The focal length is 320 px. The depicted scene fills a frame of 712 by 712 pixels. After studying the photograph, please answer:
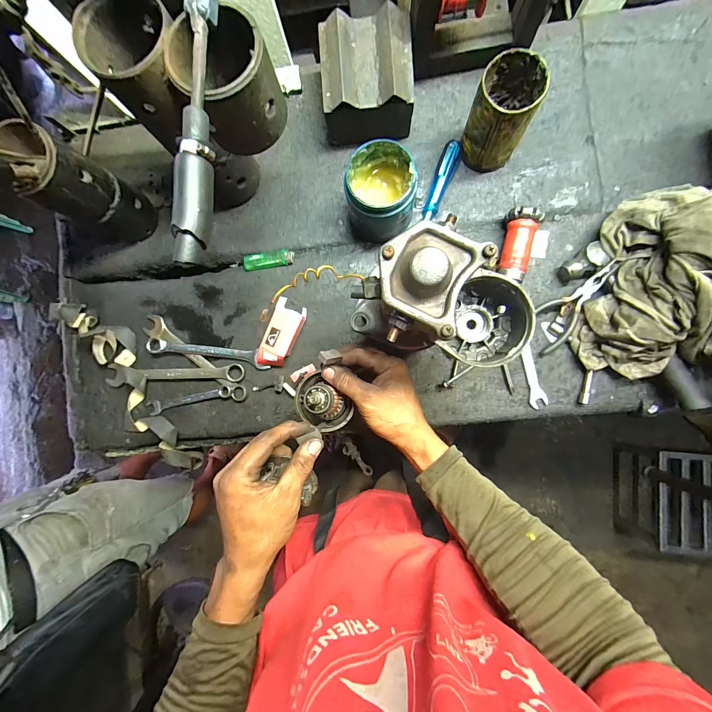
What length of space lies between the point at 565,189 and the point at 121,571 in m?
0.943

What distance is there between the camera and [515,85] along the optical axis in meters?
0.415

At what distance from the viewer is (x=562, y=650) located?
26.1 cm

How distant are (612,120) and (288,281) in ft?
1.765

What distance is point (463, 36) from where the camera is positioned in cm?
44.9

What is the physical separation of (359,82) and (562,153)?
12.22 inches

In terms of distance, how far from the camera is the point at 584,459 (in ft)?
4.218

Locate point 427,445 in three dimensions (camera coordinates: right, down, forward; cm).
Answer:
(7.4, 9.3, 33.5)

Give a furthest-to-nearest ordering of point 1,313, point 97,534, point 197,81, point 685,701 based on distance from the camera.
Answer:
1. point 1,313
2. point 97,534
3. point 197,81
4. point 685,701

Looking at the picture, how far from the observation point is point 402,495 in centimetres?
53.3

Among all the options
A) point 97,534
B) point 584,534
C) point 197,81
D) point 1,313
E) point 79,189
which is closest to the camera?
point 197,81

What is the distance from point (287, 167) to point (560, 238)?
0.429m

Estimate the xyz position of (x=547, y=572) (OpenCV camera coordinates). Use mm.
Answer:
(164, 185, 278)

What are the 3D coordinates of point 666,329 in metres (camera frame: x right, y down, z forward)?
(0.364, -0.031, 0.379)

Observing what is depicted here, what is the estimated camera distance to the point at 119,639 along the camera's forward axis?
112.4 cm

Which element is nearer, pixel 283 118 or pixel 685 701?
pixel 685 701

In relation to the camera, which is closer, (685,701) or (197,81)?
(685,701)

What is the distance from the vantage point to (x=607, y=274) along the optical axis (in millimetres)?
439

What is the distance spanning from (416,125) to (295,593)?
0.640 m

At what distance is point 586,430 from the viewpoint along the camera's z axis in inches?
50.37

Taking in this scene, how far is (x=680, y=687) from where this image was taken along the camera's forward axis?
21.3 cm

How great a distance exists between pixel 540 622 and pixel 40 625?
63.8 centimetres

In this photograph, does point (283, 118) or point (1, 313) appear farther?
point (1, 313)
